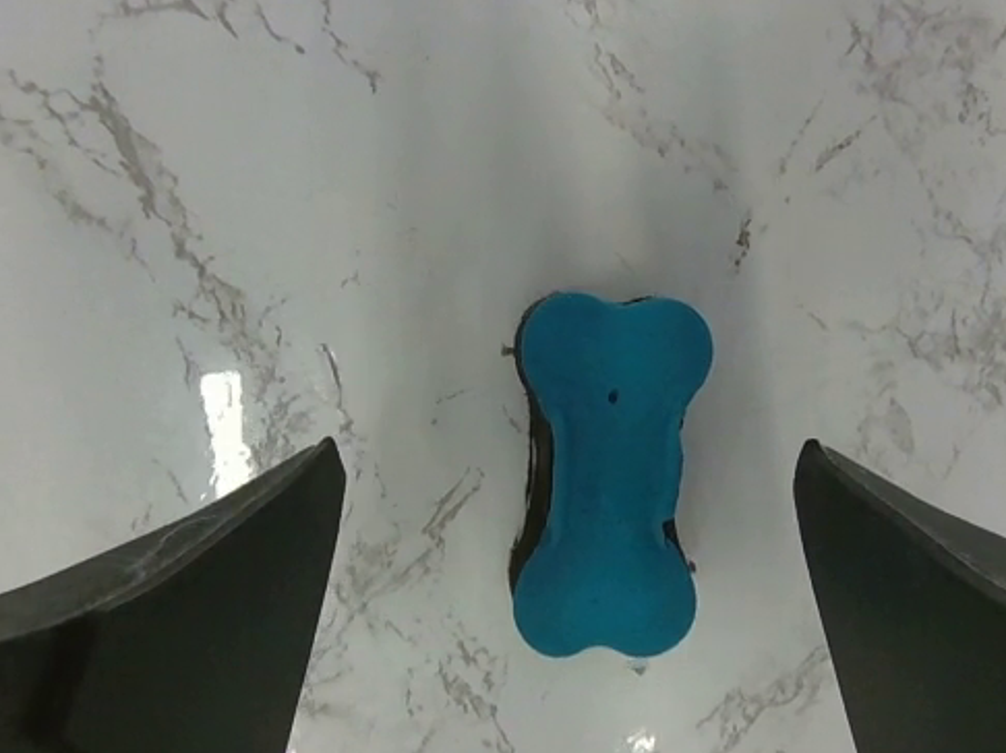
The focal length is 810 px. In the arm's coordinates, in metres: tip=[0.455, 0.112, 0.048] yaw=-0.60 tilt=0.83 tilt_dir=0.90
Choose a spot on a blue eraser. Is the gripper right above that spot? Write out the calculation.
Blue eraser: at (613, 373)
Going straight down, the gripper lands at: (562, 459)
Offset right in the image ≈ 0.010 m
Offset up in the image ≈ 0.017 m
Image right, in the arm's axes = (cos(yaw), sin(yaw)) = (cos(-0.60), sin(-0.60)) = (0.825, -0.565)
Image up, in the arm's axes = (-sin(yaw), cos(yaw)) = (0.565, 0.825)
Move = offset right · image right + offset up · image up = 0.010 · (0.825, -0.565) + 0.017 · (0.565, 0.825) = (0.018, 0.008) m
Target = tip + move = (0.455, 0.112) + (0.018, 0.008) = (0.473, 0.120) m
Length of the move = √(0.018² + 0.008²) = 0.01970 m
Lined up (within 0.02 m)? 0.01970 < 0.02, so yes
